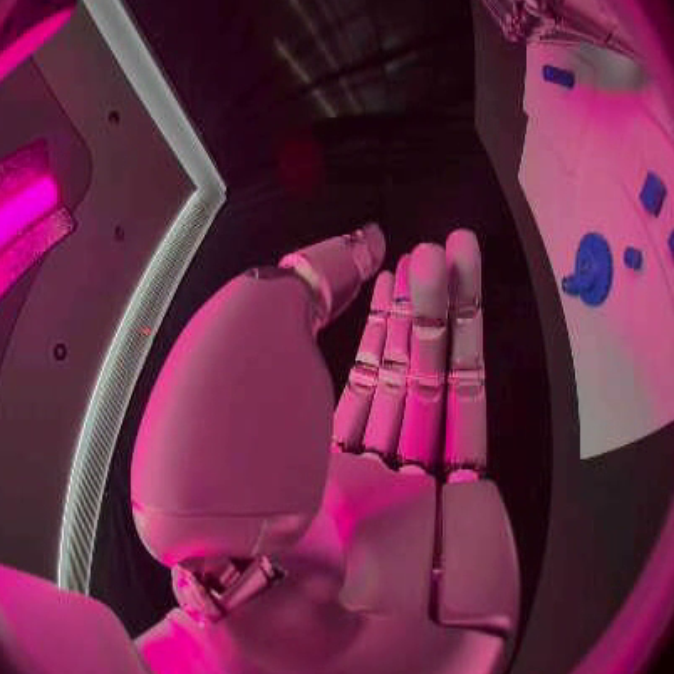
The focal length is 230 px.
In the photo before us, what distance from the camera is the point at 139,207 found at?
1.205 m

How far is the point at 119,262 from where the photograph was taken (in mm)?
1110

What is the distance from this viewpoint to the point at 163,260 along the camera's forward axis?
1.378 metres

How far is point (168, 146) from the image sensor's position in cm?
133.9

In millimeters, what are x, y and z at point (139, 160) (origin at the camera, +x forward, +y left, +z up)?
(1131, 1516, 1097)

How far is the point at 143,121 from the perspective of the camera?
1072mm

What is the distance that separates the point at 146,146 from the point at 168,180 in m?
0.309

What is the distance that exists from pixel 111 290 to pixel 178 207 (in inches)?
32.30

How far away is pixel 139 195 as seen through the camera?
1.189m

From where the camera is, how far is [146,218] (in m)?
1.270

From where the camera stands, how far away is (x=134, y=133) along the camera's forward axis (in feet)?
3.395

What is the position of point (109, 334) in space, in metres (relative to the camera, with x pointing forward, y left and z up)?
(1.067, 1.536, -0.014)

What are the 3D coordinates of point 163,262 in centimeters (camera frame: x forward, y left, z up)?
(137.8, 131.4, 44.4)

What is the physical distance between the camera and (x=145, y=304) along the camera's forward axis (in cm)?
126.0
